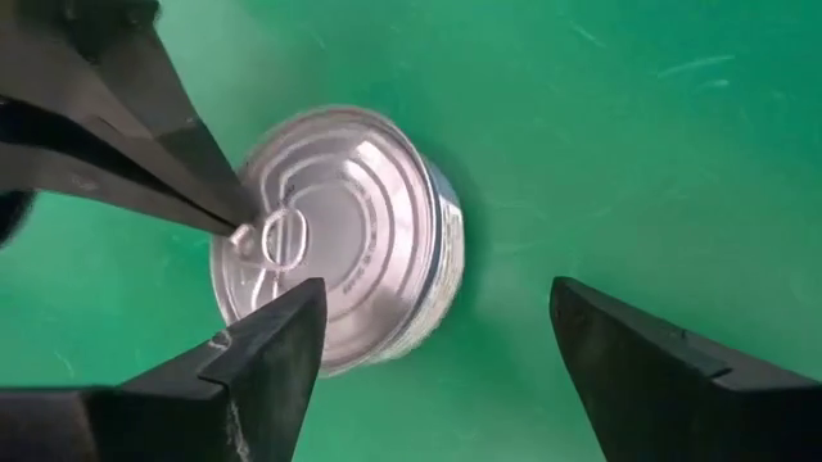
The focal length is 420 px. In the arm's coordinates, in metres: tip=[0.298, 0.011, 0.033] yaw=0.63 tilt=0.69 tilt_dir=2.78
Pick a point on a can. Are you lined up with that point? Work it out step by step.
Can: pixel (342, 238)
Where the gripper would land if it went straight down: (486, 303)
Offset right in the image ~ -0.040 m
Offset up in the image ~ 0.020 m
Image right, in the arm's axes = (cos(yaw), sin(yaw)) = (cos(0.63), sin(0.63)) = (0.808, 0.589)
Image up, in the arm's axes = (-sin(yaw), cos(yaw)) = (-0.589, 0.808)
Move = offset right * image right + offset up * image up = -0.040 * (0.808, 0.589) + 0.020 * (-0.589, 0.808) = (-0.044, -0.007) m
Target = tip + move = (0.298, 0.011) + (-0.044, -0.007) = (0.254, 0.004) m
Distance to move = sqrt((-0.044)**2 + (-0.007)**2) = 0.045 m
Lined up (within 0.02 m)? 0.045 >= 0.02, so no
